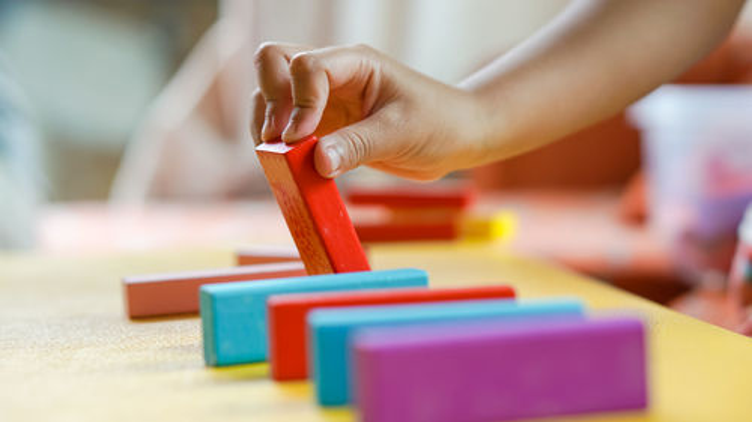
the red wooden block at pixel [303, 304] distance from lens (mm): 363
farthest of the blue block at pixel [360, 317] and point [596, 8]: point [596, 8]
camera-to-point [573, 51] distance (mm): 517
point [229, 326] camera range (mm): 385
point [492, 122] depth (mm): 507
